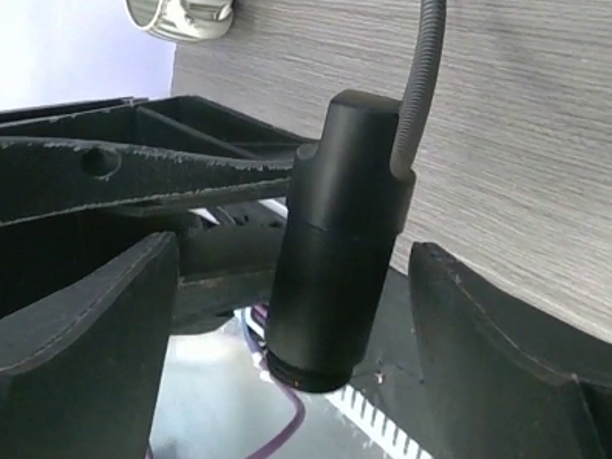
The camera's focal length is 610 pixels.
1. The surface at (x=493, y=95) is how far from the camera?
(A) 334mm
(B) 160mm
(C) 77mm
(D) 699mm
(A)
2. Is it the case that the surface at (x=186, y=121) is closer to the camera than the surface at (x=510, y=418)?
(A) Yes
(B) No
(B)
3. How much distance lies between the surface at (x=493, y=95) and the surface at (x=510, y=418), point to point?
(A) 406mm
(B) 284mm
(B)
